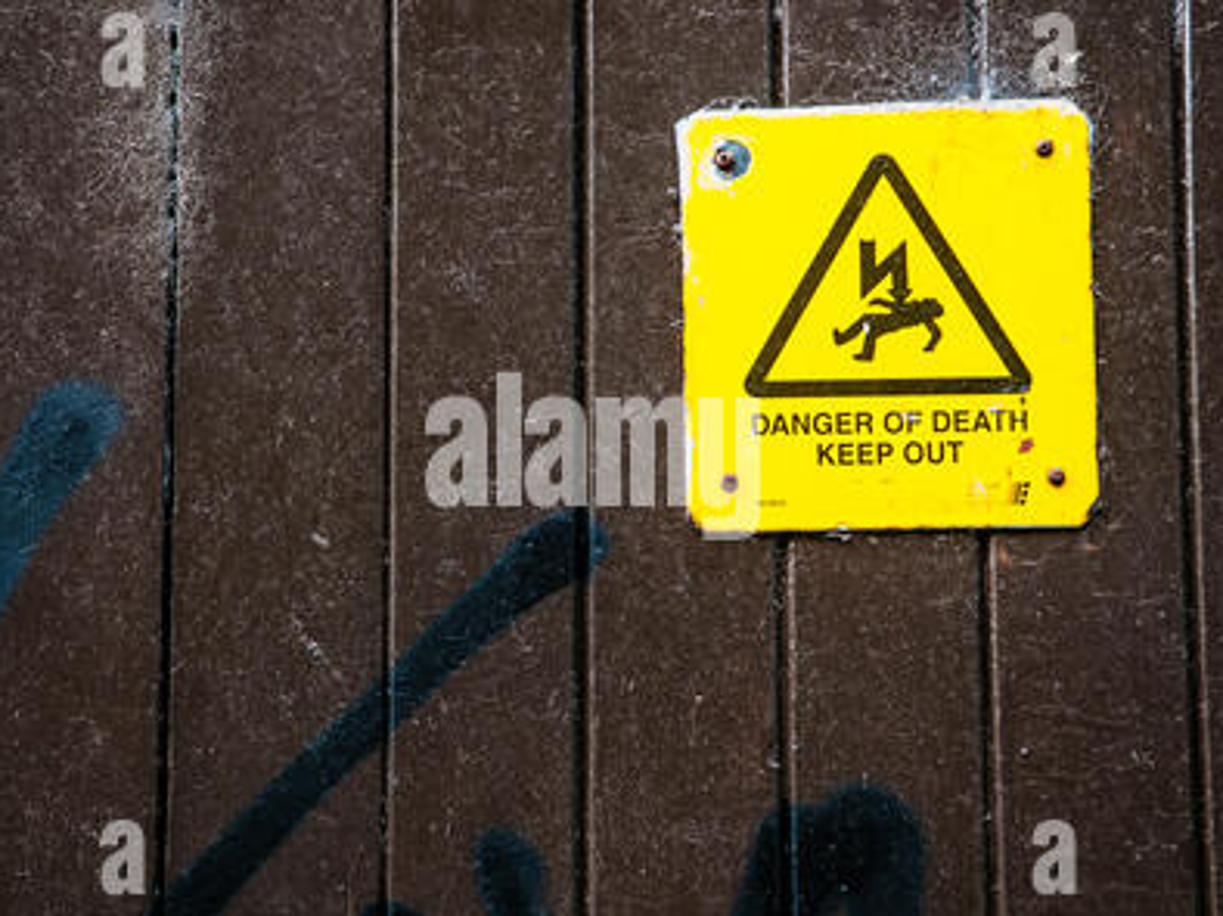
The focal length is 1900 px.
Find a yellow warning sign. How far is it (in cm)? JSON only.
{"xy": [889, 318], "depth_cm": 91.7}
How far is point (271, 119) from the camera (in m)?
0.947
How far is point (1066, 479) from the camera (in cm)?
91.6
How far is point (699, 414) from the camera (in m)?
0.926
